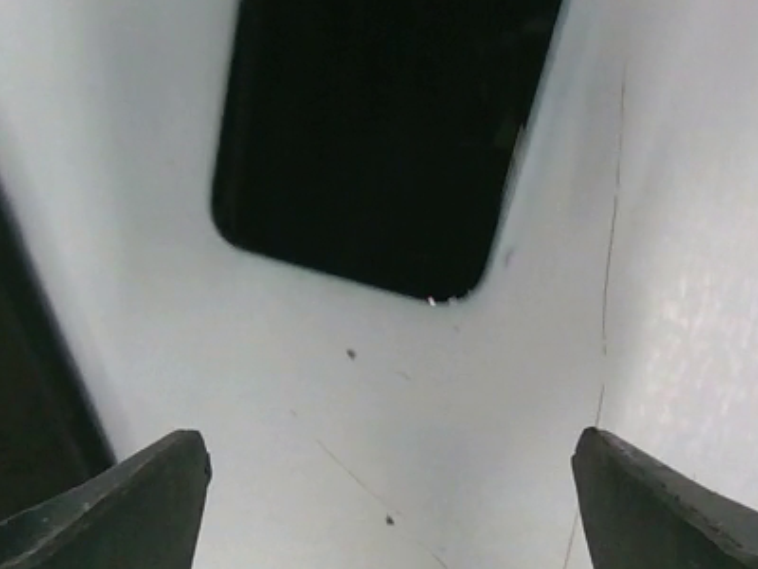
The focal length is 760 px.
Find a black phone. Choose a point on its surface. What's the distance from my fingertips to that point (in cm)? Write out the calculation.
Where the fingertips would meet: at (396, 433), depth ≈ 14.9 cm
Black phone: at (391, 90), depth ≈ 18.0 cm
Ahead = object depth − fingertip depth = 18.0 − 14.9 = 3.1 cm
Right of the fingertips ≈ -0.2 cm
Down from the fingertips ≈ -7.7 cm
Distance = √(ahead² + right² + down²) = √(3.1² + (-0.2)² + (-7.7)²) = 8.3 cm
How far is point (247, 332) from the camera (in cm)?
20.8
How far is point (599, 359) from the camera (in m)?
0.193
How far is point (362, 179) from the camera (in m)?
0.188
